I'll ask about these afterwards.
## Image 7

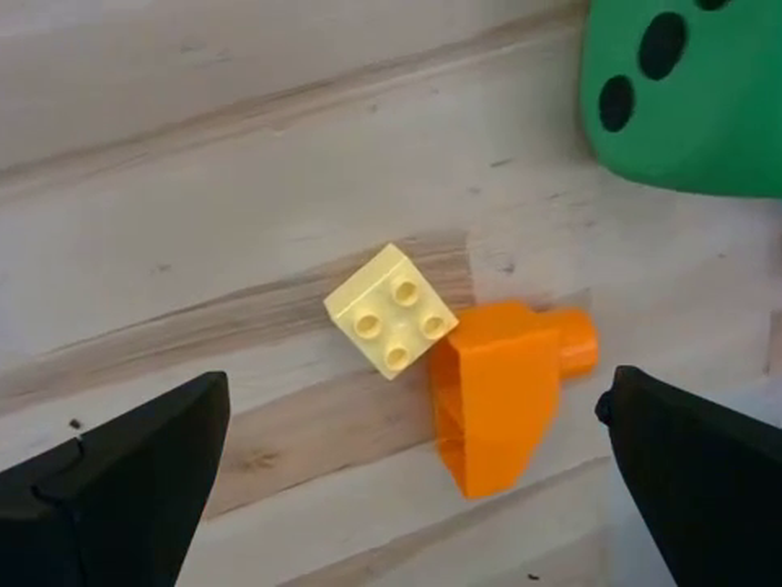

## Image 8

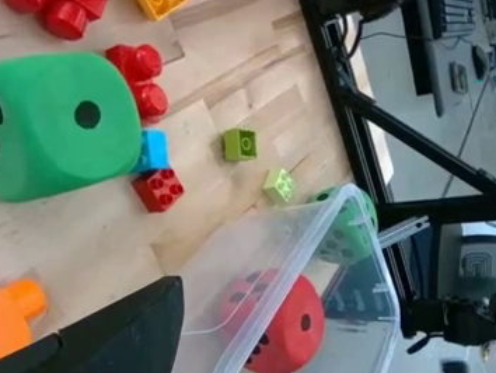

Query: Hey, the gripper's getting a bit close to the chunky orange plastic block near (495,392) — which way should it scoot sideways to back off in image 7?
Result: Left.
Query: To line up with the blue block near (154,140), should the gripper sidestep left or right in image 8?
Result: Left.
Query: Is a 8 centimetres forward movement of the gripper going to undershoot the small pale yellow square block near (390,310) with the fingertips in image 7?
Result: No.
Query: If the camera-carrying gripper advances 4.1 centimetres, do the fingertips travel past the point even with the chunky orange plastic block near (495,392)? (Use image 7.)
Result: No.
